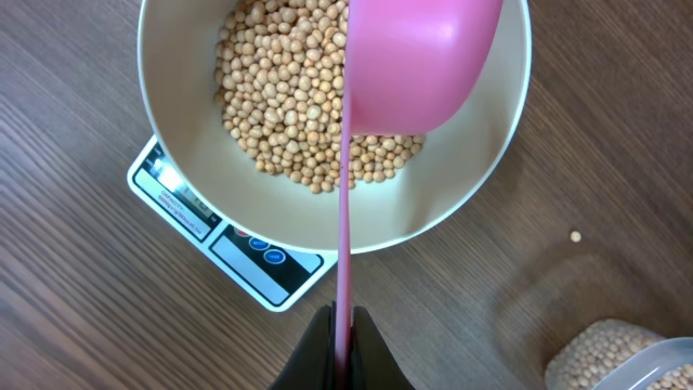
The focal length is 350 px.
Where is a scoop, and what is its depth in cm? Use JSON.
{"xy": [419, 41], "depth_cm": 10.2}
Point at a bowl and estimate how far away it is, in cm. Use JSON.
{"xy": [267, 205], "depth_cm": 18.5}
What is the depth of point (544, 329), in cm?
27.2
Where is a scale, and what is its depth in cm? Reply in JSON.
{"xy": [275, 271], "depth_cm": 25.3}
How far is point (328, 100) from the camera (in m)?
0.19
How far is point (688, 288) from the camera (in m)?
0.26
